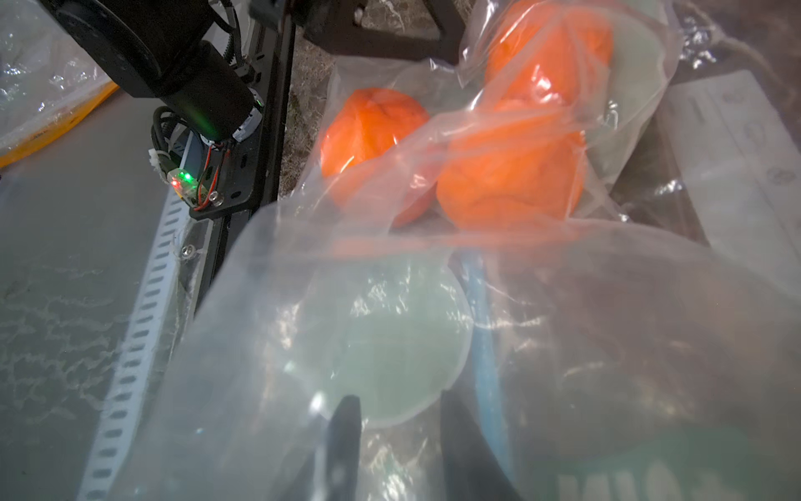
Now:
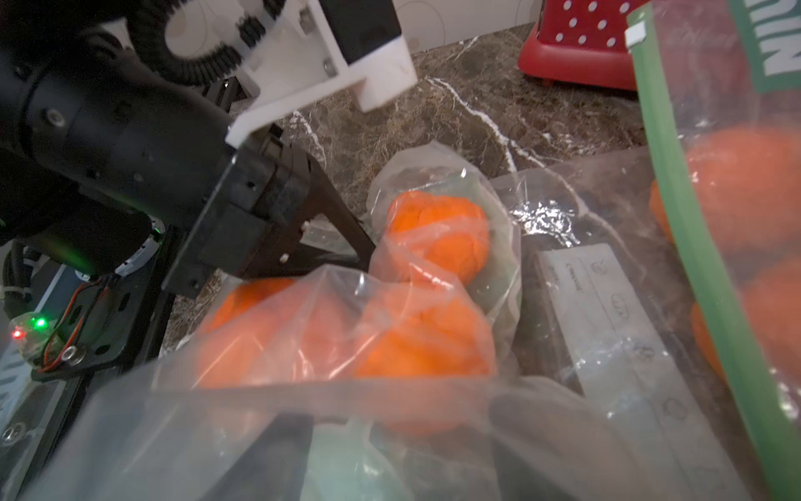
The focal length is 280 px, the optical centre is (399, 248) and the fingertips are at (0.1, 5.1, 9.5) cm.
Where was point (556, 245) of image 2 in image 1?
[681, 74]
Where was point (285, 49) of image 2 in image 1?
out of view
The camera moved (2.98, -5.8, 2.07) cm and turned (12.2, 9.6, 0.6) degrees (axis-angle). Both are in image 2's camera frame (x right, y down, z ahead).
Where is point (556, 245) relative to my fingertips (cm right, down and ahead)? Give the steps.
Match in image 1: (681, 74)
Lens distortion: small, but non-square pixels can throw off triangulation
Depth by eye ≈ 20.3 cm
Right of the camera = (x − centre x) × depth ÷ focal length = (556 − 399) × 20.3 ÷ 280 = 11.4 cm
Down from the camera = (y − centre y) × depth ÷ focal length = (245 − 248) × 20.3 ÷ 280 = -0.2 cm
From the fingertips = (right, down, depth) − fingertips = (11.4, -0.2, 20.3) − (0.1, 5.1, 9.5) = (11.3, -5.3, 10.8) cm
Would closing now pinch that exact spot? no
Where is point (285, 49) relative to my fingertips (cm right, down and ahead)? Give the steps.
Match in image 1: out of view, so can't triangulate
Depth by eye ≈ 12.0 cm
Right of the camera ≈ -4.9 cm
Down from the camera ≈ -8.0 cm
From the fingertips = (right, down, depth) − fingertips = (-4.9, -8.0, 12.0) − (0.1, 5.1, 9.5) = (-5.0, -13.1, 2.5) cm
Would closing now pinch that exact spot? no
